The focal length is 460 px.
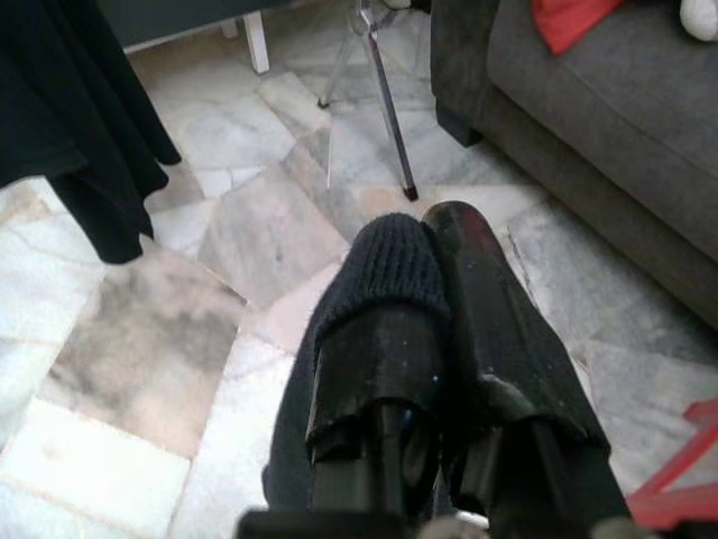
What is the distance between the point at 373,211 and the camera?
97.8cm

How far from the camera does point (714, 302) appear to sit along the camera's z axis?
28.02 inches

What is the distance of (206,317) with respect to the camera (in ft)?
2.749

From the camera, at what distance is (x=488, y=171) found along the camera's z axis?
1041 mm

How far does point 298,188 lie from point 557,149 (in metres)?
0.532

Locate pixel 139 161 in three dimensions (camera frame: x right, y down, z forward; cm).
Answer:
(-39.5, -18.7, 81.6)

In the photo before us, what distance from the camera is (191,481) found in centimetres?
68.2

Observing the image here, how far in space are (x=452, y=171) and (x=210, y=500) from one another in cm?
80.2

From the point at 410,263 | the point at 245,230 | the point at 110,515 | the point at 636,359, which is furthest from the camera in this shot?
the point at 245,230

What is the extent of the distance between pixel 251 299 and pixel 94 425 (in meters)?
0.322

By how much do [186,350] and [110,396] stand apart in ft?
0.451

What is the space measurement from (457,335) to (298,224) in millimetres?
916

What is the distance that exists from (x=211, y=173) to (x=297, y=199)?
0.728 feet

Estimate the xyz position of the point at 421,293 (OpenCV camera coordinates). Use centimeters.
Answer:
(0.8, 0.4, 6.2)

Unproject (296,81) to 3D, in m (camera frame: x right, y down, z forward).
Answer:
(-0.171, -0.501, 1.240)

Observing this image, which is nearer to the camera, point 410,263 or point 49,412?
point 410,263

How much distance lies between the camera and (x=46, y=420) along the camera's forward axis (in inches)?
28.82

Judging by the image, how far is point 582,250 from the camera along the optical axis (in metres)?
0.914

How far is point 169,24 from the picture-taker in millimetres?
960

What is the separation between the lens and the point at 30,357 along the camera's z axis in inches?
31.19

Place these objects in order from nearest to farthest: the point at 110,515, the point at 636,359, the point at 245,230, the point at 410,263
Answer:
1. the point at 410,263
2. the point at 110,515
3. the point at 636,359
4. the point at 245,230

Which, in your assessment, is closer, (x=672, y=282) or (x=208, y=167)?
(x=672, y=282)

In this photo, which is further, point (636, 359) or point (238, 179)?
point (238, 179)
